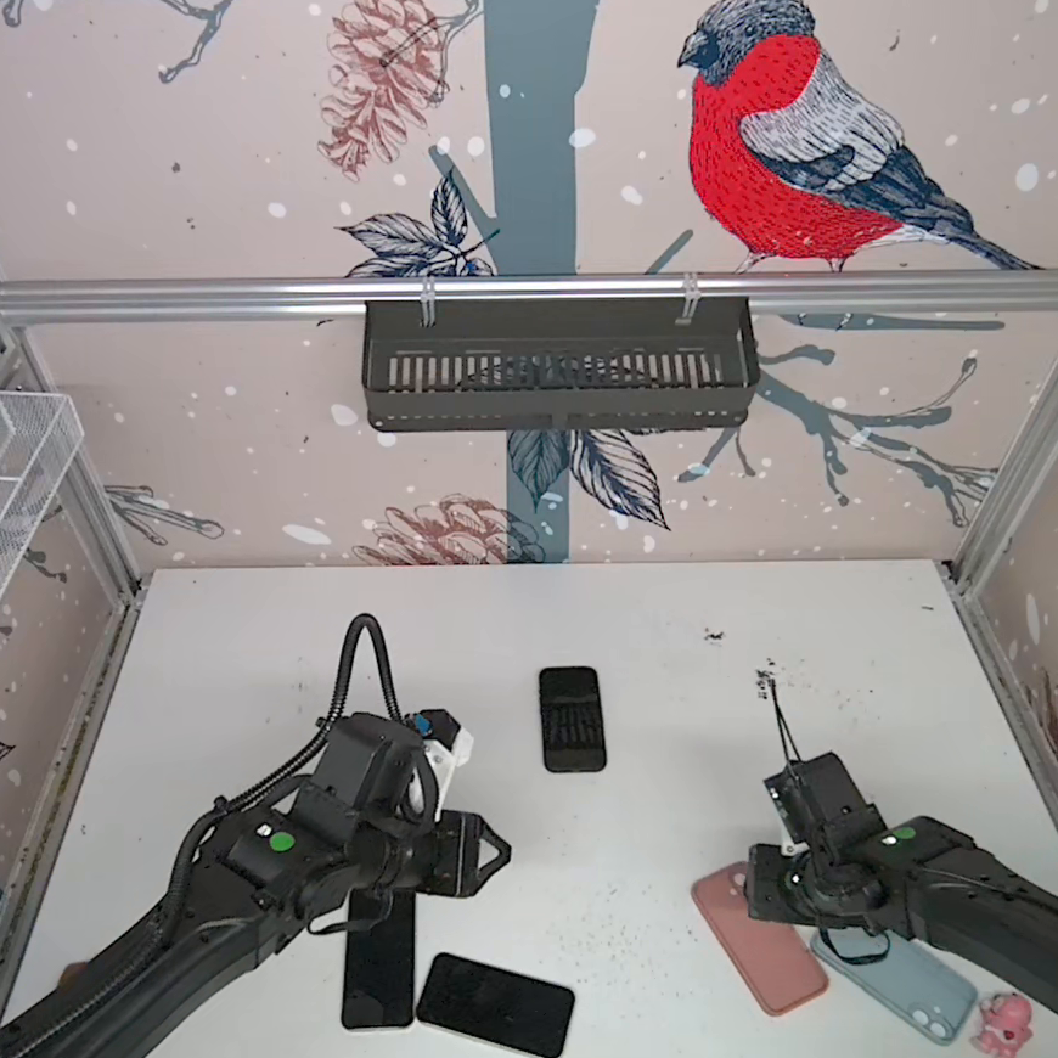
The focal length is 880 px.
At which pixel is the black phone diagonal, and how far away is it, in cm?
(574, 738), 105.3 cm
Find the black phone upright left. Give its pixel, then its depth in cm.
(380, 972), 87.8 cm
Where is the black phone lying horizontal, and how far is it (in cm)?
(494, 1016), 83.2 cm
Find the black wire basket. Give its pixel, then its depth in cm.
(433, 365), 95.6 cm
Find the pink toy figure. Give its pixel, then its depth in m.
(1003, 1033), 0.815 m
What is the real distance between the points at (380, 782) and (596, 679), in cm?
53.9
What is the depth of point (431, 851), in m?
0.687
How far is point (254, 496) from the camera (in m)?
1.174
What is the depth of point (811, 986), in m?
0.872
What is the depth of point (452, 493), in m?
1.187
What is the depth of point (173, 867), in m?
0.530
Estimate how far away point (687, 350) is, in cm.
95.7
